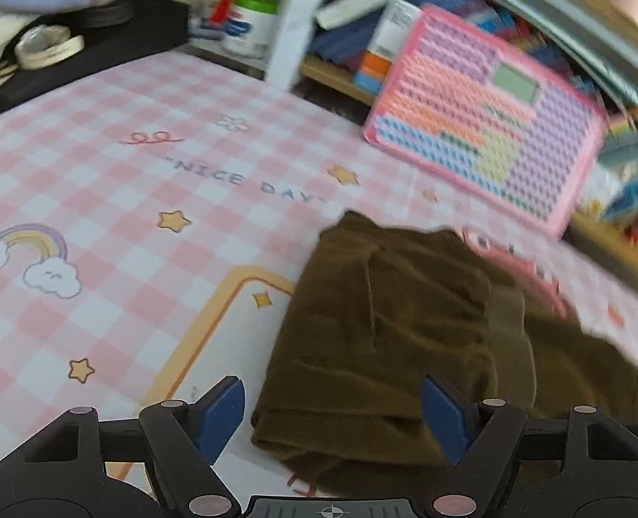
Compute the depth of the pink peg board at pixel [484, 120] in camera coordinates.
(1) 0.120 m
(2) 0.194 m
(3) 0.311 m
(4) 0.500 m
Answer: (4) 0.500 m
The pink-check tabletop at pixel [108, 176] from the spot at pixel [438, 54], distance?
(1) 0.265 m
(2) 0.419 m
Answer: (2) 0.419 m
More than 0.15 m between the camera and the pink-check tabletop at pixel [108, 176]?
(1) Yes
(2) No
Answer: (1) Yes
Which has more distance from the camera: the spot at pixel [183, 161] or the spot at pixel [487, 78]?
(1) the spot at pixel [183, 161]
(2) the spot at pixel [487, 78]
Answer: (2) the spot at pixel [487, 78]
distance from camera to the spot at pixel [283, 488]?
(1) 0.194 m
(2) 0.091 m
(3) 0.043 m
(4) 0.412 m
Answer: (1) 0.194 m
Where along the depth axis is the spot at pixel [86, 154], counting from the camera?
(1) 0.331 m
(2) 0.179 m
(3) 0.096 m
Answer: (1) 0.331 m
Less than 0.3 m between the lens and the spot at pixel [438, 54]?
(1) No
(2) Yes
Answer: (1) No
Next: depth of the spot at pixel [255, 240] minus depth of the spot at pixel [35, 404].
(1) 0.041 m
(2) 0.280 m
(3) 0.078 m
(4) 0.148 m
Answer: (4) 0.148 m
